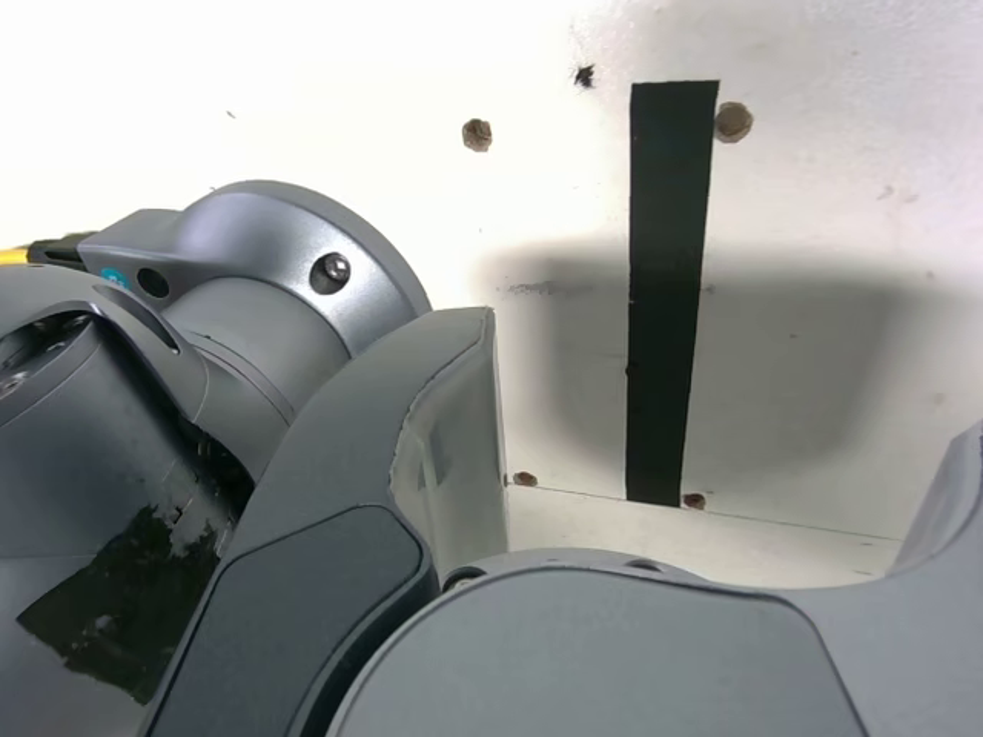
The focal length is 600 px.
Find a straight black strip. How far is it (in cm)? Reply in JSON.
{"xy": [670, 111], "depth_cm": 14.5}
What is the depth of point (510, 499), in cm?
25.2
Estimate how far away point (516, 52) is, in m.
0.147
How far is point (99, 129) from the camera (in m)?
0.197
